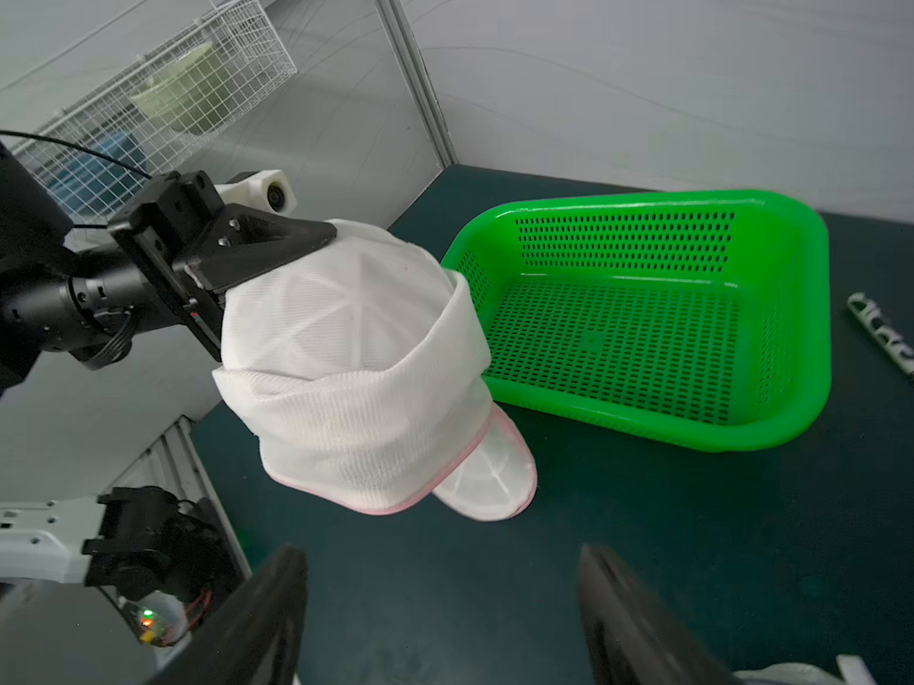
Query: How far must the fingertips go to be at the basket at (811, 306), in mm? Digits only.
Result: 377
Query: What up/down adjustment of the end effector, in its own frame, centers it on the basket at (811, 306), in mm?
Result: 28 down
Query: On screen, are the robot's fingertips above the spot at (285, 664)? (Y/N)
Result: Y
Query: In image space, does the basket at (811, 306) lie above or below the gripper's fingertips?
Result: above
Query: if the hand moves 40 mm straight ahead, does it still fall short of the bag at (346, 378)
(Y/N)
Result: Y
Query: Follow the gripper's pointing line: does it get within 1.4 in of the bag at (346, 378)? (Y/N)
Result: N
